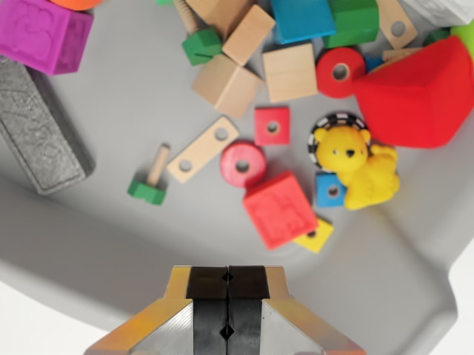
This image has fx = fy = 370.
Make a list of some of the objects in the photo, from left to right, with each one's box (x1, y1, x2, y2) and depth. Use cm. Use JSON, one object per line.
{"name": "purple block", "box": [0, 0, 93, 75], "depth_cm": 30.5}
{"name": "gray embossed block", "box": [0, 56, 93, 195], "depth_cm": 34.9}
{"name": "green wooden bolt", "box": [127, 145, 170, 206], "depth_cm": 36.8}
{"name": "wooden strip with holes", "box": [167, 116, 239, 183], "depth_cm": 38.1}
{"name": "green wooden bolt", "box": [173, 0, 222, 66], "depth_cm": 32.1}
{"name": "natural wooden block", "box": [193, 55, 263, 118], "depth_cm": 34.3}
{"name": "red round wooden ring", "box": [220, 141, 267, 189], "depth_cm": 38.5}
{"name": "natural wooden block", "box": [222, 4, 275, 66], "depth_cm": 30.8}
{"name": "red square block", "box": [243, 171, 318, 250], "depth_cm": 34.6}
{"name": "red square block", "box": [255, 107, 290, 146], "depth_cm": 37.6}
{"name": "natural wooden block", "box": [263, 44, 318, 103], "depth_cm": 34.3}
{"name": "blue block", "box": [271, 0, 336, 44], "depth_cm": 30.6}
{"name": "yellow square nut", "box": [293, 219, 334, 254], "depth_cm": 40.1}
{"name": "yellow bear figurine", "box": [314, 126, 400, 210], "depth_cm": 36.0}
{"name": "blue square nut", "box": [315, 173, 347, 208], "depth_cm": 39.4}
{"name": "green wooden bolt", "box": [323, 0, 379, 48], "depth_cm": 31.6}
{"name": "large red block", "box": [356, 36, 474, 148], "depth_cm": 30.0}
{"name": "blue block", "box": [364, 56, 384, 72], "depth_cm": 35.2}
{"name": "wooden strip with holes", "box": [377, 0, 418, 50], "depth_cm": 34.1}

